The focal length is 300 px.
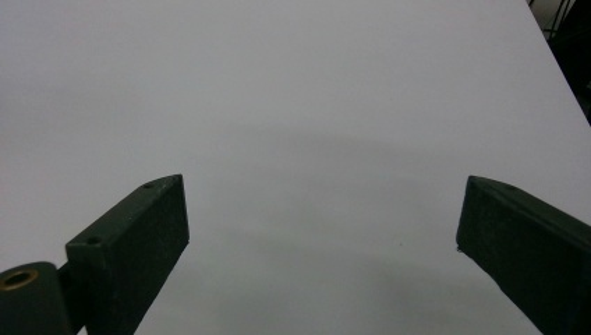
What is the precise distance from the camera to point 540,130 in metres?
0.167

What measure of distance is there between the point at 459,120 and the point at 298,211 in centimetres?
10.9

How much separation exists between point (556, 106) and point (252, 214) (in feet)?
0.621

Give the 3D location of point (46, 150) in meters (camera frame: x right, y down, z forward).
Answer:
(-0.130, -0.009, 0.157)

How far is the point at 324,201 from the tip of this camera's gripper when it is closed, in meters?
0.028

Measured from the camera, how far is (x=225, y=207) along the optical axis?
137 millimetres

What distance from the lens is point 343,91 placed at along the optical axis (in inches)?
7.37

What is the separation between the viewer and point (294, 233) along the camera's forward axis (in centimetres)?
12.9

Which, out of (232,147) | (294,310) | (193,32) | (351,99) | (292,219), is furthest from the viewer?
(193,32)

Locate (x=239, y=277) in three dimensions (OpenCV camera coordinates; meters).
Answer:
(-0.022, 0.043, 0.118)

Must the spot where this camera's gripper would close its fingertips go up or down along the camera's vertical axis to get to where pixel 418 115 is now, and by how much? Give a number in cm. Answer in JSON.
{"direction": "up", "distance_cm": 3.7}

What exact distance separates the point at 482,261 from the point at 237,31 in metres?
0.220

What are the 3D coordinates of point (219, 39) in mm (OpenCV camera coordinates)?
(-56, -94, 224)

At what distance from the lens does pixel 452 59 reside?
0.209 metres

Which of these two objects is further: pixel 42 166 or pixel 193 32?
pixel 193 32

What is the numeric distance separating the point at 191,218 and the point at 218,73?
0.106 meters

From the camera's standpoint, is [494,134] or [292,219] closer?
[292,219]

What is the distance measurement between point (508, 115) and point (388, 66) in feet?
0.254

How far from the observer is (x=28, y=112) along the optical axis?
0.175 meters

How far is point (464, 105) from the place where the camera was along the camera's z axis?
7.07 inches

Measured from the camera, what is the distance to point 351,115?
0.174 m

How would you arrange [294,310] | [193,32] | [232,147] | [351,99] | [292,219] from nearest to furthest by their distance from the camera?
[294,310]
[292,219]
[232,147]
[351,99]
[193,32]

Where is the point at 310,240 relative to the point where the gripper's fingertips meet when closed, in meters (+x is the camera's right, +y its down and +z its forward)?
(-0.002, 0.024, 0.014)

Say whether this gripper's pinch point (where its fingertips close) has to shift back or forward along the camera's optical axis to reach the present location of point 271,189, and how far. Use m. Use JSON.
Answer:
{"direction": "forward", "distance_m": 0.030}

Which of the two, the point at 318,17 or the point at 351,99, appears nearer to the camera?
the point at 351,99

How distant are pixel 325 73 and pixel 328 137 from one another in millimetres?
58

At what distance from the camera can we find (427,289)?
115 mm
